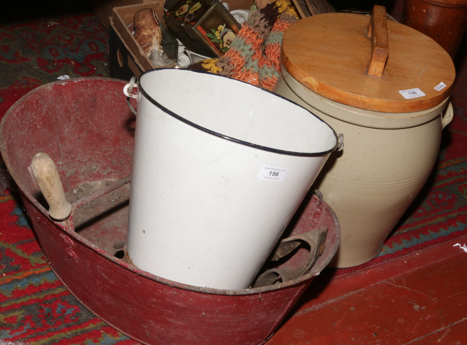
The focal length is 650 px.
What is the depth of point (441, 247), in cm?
139.8
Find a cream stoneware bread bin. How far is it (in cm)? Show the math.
Position in the image: (369, 116)
Edges: (358, 15), (381, 248)
Apparent size = √((381 − 358)² + (248 − 15)²) = 234 px
Physical size ≈ 38.9 cm
Depth = focal length × physical size / apparent size = 650 × 38.9 / 234 = 108.1 cm
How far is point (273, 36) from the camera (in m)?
1.383
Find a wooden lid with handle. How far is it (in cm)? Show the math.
Position in the image: (367, 62)
Edges: (282, 43), (453, 80)
Apparent size = √((453 − 282)² + (80 − 43)²) = 175 px
Physical size ≈ 28.9 cm
Depth = focal length × physical size / apparent size = 650 × 28.9 / 175 = 107.3 cm
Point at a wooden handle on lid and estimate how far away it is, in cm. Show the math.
Position in the image: (377, 41)
Edges: (376, 75), (378, 5)
Apparent size = √((378 − 376)² + (75 − 5)²) = 70 px
Physical size ≈ 11.5 cm
Depth = focal length × physical size / apparent size = 650 × 11.5 / 70 = 106.8 cm
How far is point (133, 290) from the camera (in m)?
0.955
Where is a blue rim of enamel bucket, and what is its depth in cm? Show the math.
Position in the image: (226, 136)
Edges: (137, 85), (336, 148)
Apparent size = √((336 − 137)² + (148 − 85)²) = 209 px
Physical size ≈ 27.3 cm
Depth = focal length × physical size / apparent size = 650 × 27.3 / 209 = 84.9 cm
